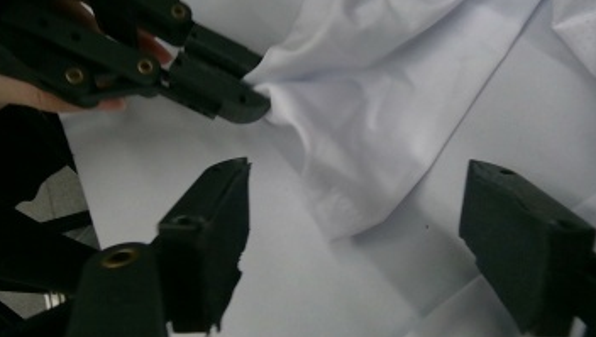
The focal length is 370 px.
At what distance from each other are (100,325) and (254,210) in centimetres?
11.7

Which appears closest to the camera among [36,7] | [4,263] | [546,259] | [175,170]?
[546,259]

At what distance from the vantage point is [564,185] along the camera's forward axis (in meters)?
0.110

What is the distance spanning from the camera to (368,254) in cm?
13.4

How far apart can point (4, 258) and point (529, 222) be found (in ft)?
1.506

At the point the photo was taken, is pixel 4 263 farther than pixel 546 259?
Yes

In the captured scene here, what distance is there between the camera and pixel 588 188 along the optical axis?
0.106 metres

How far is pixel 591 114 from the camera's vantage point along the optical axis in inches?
4.39

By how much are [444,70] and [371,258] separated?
7.9 cm

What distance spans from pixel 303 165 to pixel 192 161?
0.237ft

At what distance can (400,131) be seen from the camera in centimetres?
14.5

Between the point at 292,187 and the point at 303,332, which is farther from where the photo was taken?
the point at 292,187

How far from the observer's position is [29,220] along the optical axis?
1.289ft

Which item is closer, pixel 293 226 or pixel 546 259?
pixel 546 259

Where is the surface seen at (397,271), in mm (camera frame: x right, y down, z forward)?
(34, 36, 127)

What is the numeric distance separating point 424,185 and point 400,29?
0.063 metres

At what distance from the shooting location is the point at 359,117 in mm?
155

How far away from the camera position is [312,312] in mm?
138

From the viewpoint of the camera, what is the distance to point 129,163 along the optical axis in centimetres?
22.9

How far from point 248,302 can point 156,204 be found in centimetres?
8.3

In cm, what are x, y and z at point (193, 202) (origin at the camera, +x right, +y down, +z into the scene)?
(-2.1, 0.7, 7.7)

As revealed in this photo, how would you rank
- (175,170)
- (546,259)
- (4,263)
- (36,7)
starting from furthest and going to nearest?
(4,263), (175,170), (36,7), (546,259)

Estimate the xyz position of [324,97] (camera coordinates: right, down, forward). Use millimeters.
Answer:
(11, -31, 157)
